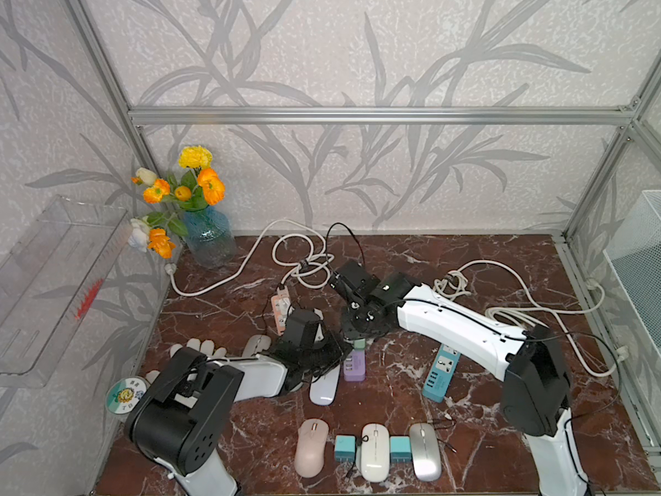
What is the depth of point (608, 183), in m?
1.089
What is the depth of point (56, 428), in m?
0.767
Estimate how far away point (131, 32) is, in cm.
83.9
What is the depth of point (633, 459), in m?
0.827
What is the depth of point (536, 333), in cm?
53.2
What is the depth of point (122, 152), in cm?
97.5
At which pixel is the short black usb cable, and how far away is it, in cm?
(439, 421), 87.4 cm
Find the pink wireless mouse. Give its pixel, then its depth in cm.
(312, 434), 82.8 cm
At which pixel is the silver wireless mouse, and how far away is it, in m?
(424, 442), 0.827 m
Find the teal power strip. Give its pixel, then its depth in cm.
(436, 387), 89.5 cm
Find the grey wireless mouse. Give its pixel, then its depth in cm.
(255, 342), 97.5 cm
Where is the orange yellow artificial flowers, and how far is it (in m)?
(197, 185), 0.807 m
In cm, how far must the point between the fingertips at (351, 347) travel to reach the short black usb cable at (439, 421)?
25.0
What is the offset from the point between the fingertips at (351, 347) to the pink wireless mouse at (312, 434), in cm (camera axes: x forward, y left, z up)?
-11.9, 7.7, -15.4
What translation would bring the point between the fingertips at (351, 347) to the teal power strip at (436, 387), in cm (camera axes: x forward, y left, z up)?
-5.2, -18.8, -7.8
